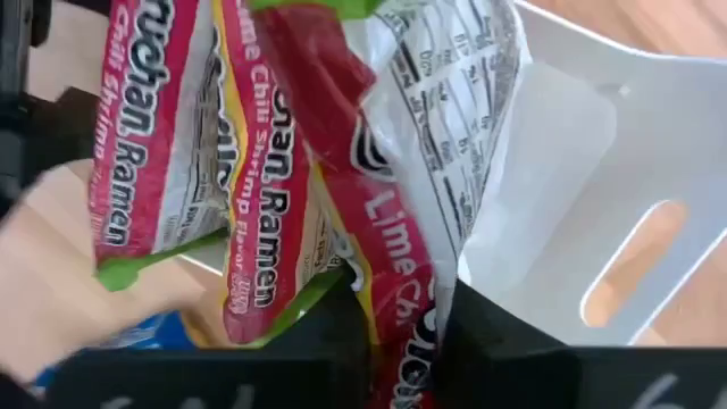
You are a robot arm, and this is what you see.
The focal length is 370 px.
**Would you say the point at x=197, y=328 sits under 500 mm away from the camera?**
Yes.

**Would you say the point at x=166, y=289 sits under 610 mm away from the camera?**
Yes.

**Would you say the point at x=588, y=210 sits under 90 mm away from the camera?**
No.

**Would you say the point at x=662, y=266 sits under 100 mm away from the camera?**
No.

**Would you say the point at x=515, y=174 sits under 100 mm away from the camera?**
No.

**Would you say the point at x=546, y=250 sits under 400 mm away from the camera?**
Yes.

